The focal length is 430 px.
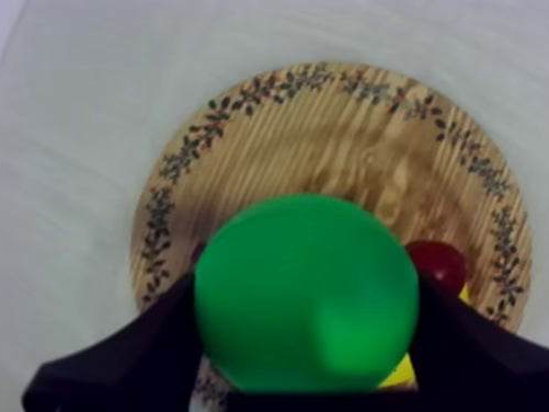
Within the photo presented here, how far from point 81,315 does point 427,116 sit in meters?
0.348

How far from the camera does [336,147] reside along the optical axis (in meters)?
0.327

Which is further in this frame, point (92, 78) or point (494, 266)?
point (92, 78)

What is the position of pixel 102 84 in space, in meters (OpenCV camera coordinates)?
(-0.157, -0.109, 0.351)

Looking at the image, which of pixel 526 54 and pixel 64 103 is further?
pixel 64 103

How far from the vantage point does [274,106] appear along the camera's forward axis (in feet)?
1.079

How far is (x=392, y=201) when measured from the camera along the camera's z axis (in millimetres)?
325

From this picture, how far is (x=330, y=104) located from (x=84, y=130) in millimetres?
218

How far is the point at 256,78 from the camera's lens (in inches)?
12.98

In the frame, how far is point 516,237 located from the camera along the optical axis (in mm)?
304

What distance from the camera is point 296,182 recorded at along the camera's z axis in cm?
33.1

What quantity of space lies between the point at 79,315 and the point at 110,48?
247 mm

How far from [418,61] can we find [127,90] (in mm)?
250

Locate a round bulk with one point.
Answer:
(305,293)

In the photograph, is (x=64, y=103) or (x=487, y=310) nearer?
(x=487, y=310)

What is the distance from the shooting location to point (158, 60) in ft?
1.137

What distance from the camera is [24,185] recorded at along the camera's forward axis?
1.185 feet

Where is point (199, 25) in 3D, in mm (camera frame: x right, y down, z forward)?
(-66, -157, 343)
